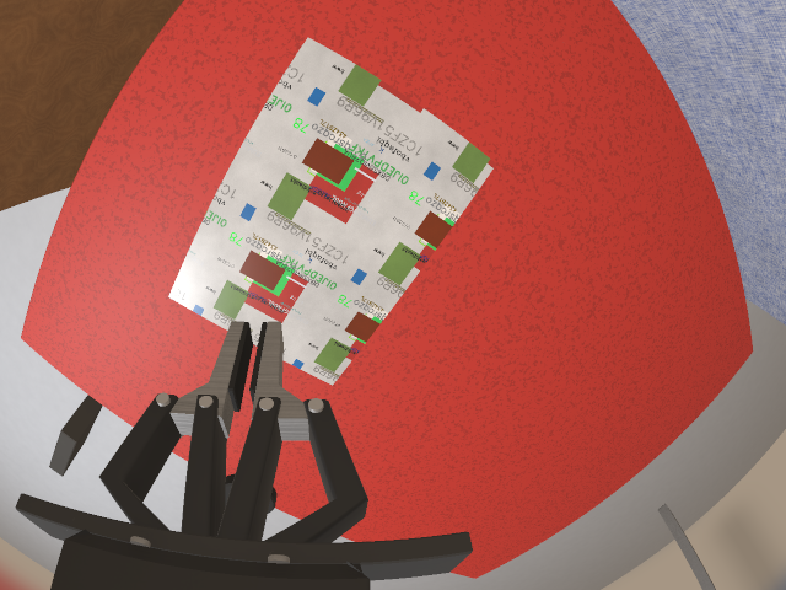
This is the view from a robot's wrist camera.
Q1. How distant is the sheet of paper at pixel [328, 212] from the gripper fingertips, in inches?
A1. approx 8.7 in

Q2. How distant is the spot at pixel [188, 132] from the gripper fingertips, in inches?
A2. approx 10.2 in

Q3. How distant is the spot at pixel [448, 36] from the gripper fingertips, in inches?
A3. approx 12.2 in

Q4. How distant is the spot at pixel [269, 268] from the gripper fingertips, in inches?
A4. approx 9.0 in

